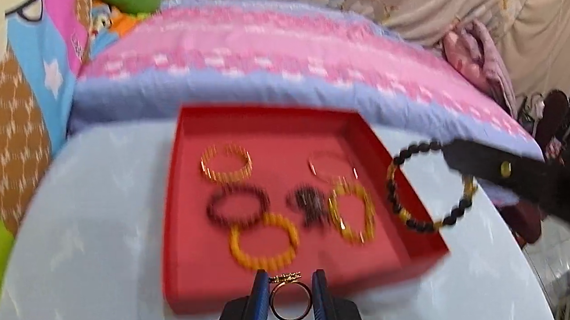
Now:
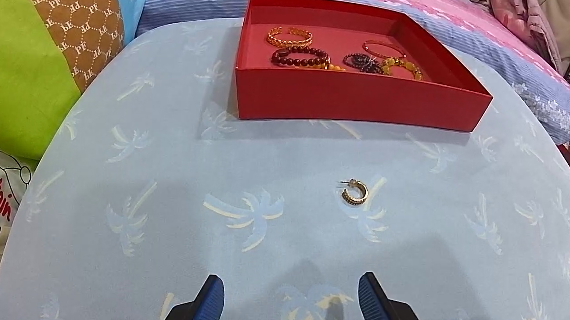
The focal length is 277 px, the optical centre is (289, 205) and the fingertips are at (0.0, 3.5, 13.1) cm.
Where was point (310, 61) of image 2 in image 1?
[248, 217]
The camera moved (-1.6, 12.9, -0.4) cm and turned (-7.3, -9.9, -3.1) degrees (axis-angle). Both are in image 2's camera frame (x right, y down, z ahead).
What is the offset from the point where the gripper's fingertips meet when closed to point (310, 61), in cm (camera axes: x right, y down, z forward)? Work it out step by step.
In image 1: (248, 217)
Lens distortion: too large to triangulate
Depth by eye ≈ 25.9 cm
Right of the camera ≈ 2.2 cm
Down from the camera ≈ -15.0 cm
Offset = (right, down, depth) - fingertips = (2.2, -15.0, 25.9) - (0.0, 3.5, 13.1) = (2.2, -18.5, 12.8) cm
Between the fingers? no
